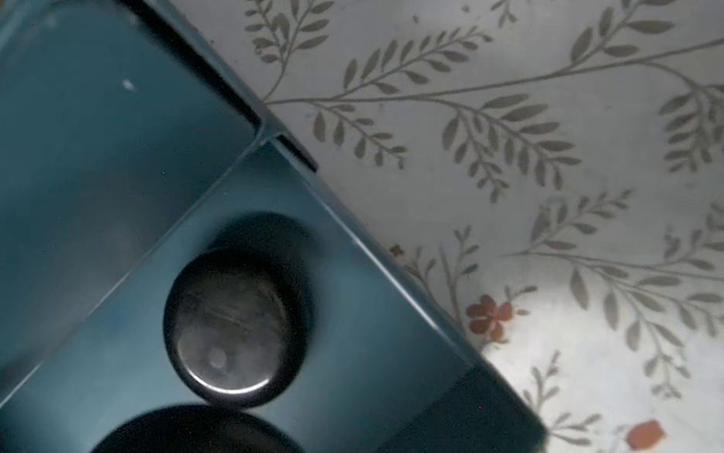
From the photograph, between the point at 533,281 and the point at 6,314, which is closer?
the point at 6,314

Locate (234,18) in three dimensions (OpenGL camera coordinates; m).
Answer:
(-0.049, 0.075, -0.194)

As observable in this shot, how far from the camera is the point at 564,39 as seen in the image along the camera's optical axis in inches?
7.32

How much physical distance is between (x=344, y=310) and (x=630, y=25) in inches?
4.65

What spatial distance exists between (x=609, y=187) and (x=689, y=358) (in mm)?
48

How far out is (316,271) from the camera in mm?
186

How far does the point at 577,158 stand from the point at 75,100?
16.1cm

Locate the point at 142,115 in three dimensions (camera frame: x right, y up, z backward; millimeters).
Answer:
(-30, 14, -67)

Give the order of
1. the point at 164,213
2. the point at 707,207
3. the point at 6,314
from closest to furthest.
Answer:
the point at 6,314 → the point at 164,213 → the point at 707,207

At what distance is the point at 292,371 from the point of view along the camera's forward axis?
16.9cm

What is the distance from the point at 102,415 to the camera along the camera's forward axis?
19.0cm

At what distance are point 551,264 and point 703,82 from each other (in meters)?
0.063

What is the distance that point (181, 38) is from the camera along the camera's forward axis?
0.062m

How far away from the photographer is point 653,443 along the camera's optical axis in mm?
180

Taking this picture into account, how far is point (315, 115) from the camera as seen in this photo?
19.1 cm

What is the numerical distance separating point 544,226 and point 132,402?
0.509ft

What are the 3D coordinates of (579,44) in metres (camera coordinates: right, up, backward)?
(0.063, 0.053, -0.185)

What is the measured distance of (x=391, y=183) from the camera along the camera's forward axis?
0.188m

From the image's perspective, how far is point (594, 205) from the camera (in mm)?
183

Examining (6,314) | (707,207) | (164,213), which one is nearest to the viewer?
(6,314)

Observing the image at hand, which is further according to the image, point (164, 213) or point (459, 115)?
point (459, 115)

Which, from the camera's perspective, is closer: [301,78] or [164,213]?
[164,213]
